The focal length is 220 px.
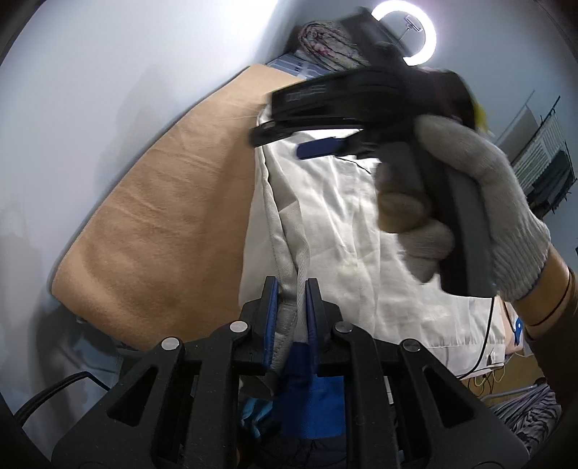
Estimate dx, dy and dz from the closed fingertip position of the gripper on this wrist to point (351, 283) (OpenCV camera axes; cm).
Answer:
(5.5, 1.4, 5.3)

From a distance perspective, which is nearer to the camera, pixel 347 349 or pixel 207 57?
pixel 347 349

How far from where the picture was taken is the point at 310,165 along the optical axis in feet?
0.876

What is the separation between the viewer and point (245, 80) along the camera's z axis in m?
0.415

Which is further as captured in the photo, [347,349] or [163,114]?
[163,114]

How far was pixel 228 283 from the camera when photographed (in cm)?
16.4

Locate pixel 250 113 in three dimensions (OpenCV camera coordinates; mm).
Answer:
(-63, -186, 326)

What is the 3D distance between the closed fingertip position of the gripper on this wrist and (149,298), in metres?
0.102

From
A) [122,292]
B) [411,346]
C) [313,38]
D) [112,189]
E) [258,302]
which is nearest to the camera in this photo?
[411,346]

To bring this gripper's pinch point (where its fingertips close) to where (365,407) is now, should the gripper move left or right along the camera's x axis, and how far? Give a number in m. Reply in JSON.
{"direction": "right", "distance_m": 0.019}

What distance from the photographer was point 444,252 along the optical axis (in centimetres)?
10.1

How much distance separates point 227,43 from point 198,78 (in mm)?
107

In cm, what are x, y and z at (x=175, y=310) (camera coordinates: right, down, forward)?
(-8.1, 6.0, 13.6)

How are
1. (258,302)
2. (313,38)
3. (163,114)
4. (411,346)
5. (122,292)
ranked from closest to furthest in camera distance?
(411,346) < (258,302) < (122,292) < (163,114) < (313,38)

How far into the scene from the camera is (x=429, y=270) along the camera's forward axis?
11.4 cm

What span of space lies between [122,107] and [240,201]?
0.519 feet

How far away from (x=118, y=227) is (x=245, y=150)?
175mm

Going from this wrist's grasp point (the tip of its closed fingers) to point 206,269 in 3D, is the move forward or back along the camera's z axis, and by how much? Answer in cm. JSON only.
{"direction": "forward", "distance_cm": 3.3}

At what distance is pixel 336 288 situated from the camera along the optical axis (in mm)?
175

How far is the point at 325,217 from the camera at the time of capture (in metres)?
0.216

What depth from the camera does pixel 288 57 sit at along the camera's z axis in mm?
871

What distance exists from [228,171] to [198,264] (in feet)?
0.378

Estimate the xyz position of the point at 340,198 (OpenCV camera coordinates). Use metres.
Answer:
(0.060, -0.033, 0.249)

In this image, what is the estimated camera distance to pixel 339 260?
0.624ft

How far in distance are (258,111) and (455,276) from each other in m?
0.360

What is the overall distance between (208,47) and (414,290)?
43.8 centimetres
